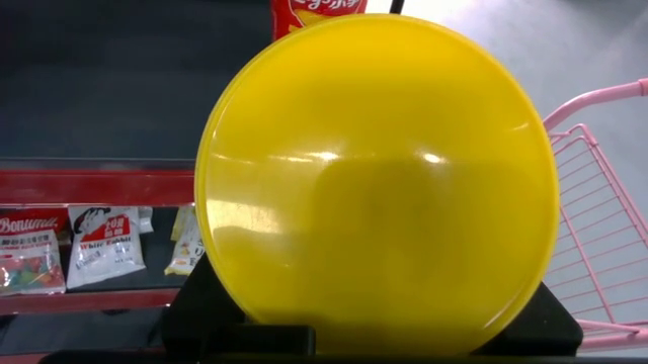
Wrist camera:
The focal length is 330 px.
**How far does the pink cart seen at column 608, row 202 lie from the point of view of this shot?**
Roughly 60.7 inches.

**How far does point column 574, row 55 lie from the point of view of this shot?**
Roughly 87.6 inches.

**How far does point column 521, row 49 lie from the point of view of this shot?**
Roughly 86.5 inches.

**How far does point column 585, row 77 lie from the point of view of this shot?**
Roughly 83.4 inches.

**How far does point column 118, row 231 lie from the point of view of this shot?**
Roughly 26.0 inches.

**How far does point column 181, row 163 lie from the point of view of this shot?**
Roughly 12.2 inches.

